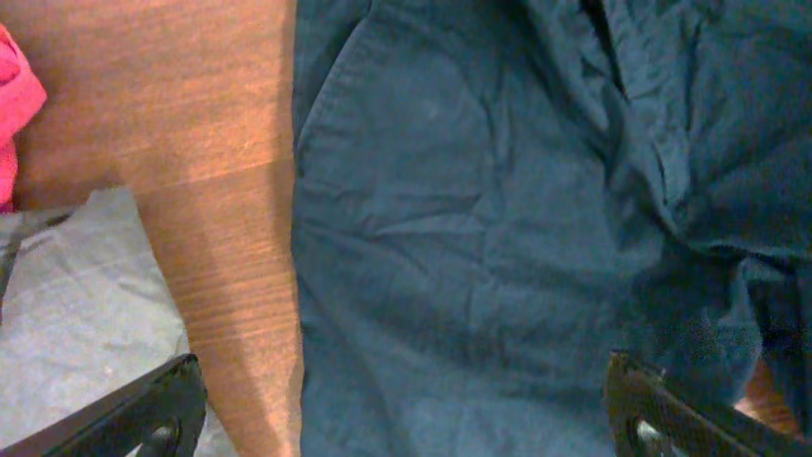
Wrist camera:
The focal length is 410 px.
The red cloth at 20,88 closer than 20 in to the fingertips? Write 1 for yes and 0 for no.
1
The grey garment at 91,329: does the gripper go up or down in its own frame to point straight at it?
down
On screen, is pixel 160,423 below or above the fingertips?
below
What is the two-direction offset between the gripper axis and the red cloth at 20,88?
left: 8.8 in, up: 1.6 in
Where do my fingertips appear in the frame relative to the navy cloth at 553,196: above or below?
below
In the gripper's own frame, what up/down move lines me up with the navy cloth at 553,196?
down: 1.1 in
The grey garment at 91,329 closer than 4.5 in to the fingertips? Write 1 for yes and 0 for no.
0
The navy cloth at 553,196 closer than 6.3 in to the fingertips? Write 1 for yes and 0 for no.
0
